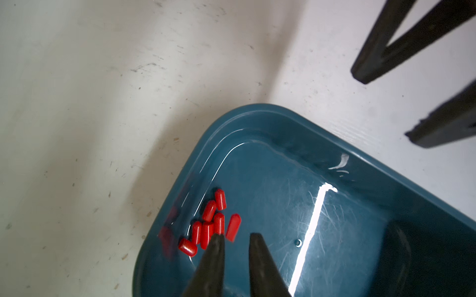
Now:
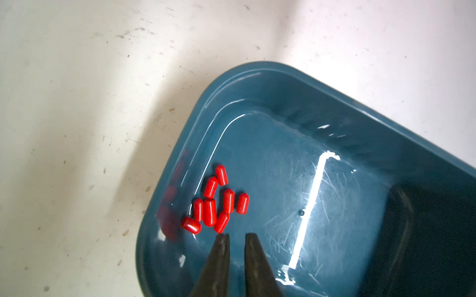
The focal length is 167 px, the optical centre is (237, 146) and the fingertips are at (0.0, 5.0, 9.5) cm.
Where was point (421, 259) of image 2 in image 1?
out of view
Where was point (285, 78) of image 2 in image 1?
[285, 119]
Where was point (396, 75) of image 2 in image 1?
[393, 113]
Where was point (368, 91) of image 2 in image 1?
[365, 127]
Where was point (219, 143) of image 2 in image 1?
[219, 169]
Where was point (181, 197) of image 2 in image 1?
[181, 218]
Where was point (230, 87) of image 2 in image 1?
[232, 122]
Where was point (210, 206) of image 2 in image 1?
[208, 229]
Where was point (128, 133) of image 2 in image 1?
[134, 159]
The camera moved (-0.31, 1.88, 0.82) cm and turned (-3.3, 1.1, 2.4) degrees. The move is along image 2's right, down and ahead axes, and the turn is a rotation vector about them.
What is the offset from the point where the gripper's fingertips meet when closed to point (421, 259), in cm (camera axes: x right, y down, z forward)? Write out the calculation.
Match in image 1: out of view, so can't triangulate
Depth by eye: about 15.5 cm
Right of the camera: about 17.2 cm
Down from the camera: about 9.9 cm
Offset = (right, down, depth) - fingertips = (17.2, 9.9, 15.5) - (0.0, 5.0, 9.5) = (17.2, 4.9, 6.0) cm
Would the fingertips close on that exact spot? no
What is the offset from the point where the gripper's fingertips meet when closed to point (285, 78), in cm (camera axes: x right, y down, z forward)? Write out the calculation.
Match in image 1: (285, 119)
Lens distortion: small
Corrected for the turn = (285, 119) rotated by (3.3, -1.1, -2.4) degrees = (281, 107)
Parallax in y = 107 - 78 = 29 px
Pixels from centre = 107 - 146 = -39 px
Depth = (focal length * move down - pixels from centre * move ahead) / parallax = (167 * 1.88 - (-39) * 0.82) / 29 = (313.96 - (-31.98)) / 29 = 345.94 / 29 = 11.9 cm
Right of the camera: about 3.4 cm
Down from the camera: about -4.6 cm
Offset = (right, down, depth) - fingertips = (3.4, -4.6, 11.9) - (0.0, 5.0, 9.5) = (3.4, -9.6, 2.4) cm
Would the fingertips close on that exact spot? no
